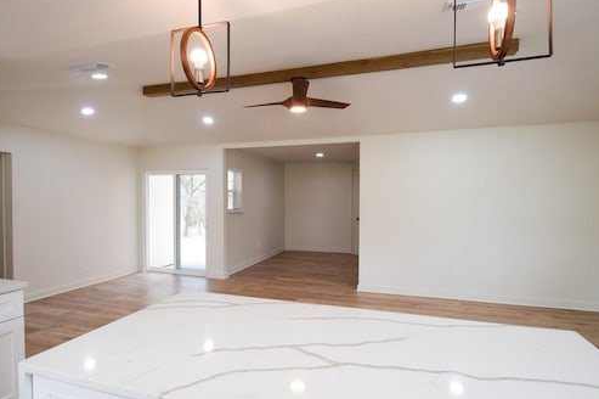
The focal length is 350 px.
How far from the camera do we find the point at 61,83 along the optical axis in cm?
335

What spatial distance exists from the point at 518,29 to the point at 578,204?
3.24 metres

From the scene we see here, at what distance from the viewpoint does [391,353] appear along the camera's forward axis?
4.17 ft

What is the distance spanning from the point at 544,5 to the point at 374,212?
3523mm

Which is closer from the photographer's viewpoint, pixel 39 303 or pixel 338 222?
pixel 39 303

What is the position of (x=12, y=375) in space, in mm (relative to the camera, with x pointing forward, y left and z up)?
(2229, 1885, -1150)

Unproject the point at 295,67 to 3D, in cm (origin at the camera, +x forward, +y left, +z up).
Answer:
(339, 4, 128)

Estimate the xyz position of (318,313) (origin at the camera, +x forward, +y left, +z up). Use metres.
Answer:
(1.69, -0.09, -0.54)

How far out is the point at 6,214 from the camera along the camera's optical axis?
4.35m

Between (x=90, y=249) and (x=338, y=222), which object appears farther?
(x=338, y=222)

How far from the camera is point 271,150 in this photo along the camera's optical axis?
650 centimetres

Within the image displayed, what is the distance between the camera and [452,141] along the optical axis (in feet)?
16.4

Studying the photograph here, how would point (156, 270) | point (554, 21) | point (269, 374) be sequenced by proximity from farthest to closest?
point (156, 270), point (554, 21), point (269, 374)

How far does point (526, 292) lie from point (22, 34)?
588 centimetres

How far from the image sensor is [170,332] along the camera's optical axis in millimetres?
1384

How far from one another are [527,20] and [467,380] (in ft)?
7.53

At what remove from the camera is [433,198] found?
16.8 ft

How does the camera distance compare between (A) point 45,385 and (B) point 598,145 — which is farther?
(B) point 598,145

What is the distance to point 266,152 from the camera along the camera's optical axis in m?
6.87

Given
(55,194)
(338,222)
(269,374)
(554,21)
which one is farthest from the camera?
(338,222)

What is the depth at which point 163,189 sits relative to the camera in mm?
6736

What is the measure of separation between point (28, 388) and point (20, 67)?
9.14 ft

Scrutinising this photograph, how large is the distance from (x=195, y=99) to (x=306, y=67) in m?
1.60
